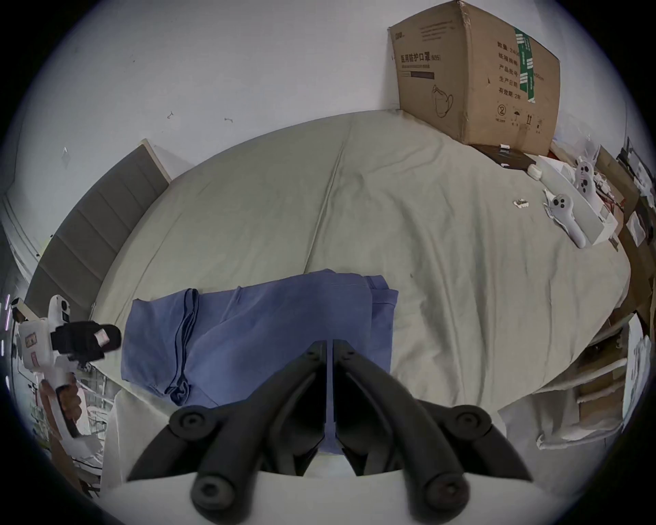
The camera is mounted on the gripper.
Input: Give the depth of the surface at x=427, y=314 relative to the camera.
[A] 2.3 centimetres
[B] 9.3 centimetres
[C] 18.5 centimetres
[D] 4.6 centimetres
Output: [C]
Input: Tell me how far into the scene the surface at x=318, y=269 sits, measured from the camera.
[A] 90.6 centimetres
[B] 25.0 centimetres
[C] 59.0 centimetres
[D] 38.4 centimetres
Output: [B]
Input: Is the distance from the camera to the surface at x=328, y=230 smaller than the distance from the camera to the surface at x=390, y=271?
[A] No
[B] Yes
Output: [A]
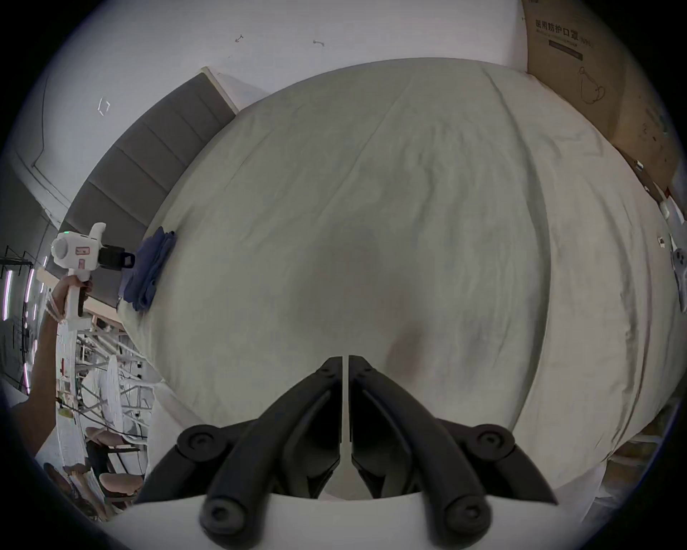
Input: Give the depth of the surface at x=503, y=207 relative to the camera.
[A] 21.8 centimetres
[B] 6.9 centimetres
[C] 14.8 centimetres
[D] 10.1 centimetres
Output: [C]
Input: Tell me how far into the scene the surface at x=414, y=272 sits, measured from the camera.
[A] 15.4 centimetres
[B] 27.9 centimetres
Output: [A]
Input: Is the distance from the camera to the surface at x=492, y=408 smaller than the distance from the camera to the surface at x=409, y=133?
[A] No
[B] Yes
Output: [B]
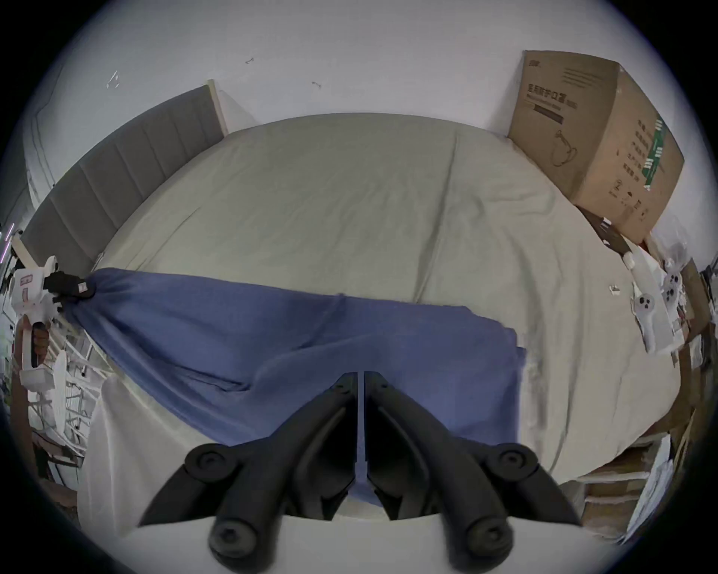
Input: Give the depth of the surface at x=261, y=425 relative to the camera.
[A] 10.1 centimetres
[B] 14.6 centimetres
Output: [B]
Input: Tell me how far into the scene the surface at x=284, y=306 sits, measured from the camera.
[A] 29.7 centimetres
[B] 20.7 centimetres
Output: [B]
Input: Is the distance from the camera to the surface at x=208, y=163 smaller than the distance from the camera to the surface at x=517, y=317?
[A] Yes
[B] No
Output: [B]
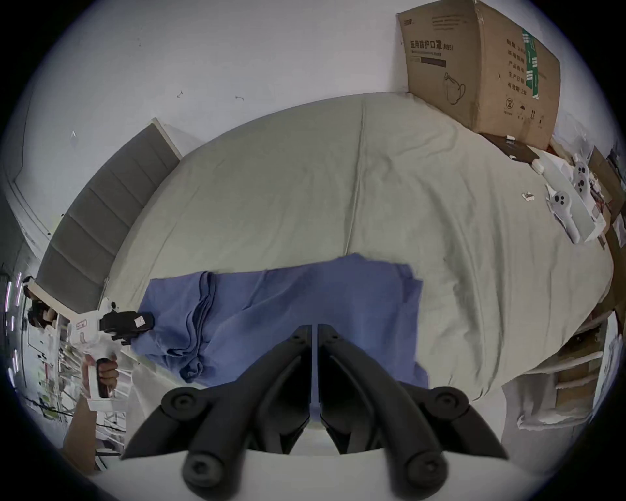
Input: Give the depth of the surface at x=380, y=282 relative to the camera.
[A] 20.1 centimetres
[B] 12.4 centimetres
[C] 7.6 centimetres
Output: [A]
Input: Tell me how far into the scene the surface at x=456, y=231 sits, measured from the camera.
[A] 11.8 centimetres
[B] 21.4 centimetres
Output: [B]
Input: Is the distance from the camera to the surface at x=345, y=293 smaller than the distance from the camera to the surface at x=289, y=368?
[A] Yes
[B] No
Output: [B]
